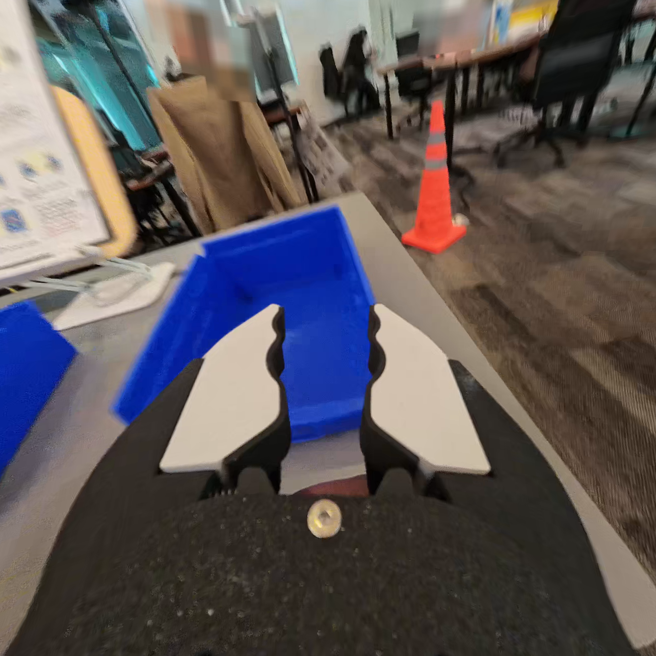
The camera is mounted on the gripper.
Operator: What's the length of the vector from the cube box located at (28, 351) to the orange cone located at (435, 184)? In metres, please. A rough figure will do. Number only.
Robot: 1.8
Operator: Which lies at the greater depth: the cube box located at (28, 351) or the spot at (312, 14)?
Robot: spot at (312, 14)
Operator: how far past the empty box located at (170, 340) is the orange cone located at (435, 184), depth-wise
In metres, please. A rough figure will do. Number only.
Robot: 1.3
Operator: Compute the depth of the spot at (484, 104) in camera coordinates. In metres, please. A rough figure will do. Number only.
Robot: 3.8
